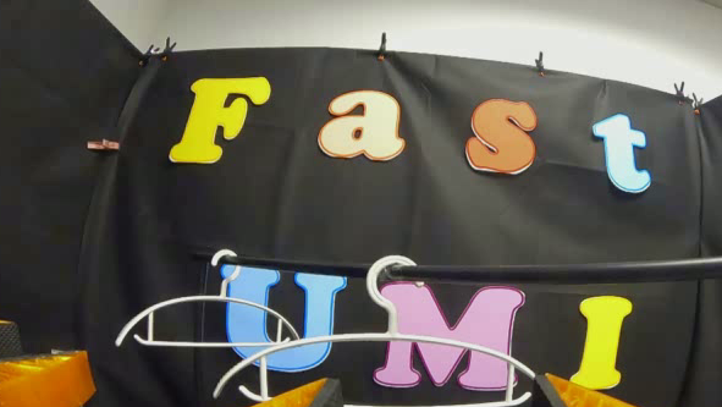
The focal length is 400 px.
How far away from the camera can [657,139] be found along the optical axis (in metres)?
0.965

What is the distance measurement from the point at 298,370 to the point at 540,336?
56.0 cm

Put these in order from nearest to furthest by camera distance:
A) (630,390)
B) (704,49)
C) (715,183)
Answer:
(630,390)
(715,183)
(704,49)

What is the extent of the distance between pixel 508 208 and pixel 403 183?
0.273 metres

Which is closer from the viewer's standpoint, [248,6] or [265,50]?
[265,50]

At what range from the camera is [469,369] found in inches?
30.01

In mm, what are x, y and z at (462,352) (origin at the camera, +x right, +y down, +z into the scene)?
(212, 375, 782)

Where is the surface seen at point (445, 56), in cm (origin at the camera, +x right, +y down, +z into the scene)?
(24.2, -51.2, 109.9)

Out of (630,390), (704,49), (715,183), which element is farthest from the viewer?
(704,49)

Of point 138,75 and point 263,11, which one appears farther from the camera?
point 263,11

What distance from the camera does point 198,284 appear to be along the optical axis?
92.1 centimetres

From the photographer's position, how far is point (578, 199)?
91.1 centimetres

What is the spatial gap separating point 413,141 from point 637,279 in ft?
2.692

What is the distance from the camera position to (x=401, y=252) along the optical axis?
0.905 m

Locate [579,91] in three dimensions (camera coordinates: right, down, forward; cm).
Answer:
(67.6, -41.3, 104.6)

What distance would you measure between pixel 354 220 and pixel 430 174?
0.760 feet

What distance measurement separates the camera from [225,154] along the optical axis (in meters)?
1.018

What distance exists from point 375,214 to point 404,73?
1.609 feet

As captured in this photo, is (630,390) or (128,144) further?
(128,144)

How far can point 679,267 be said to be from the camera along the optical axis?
0.201 meters

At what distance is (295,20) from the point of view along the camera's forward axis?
5.380 feet

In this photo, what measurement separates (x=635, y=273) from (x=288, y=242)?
802mm

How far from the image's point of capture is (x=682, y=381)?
675 mm
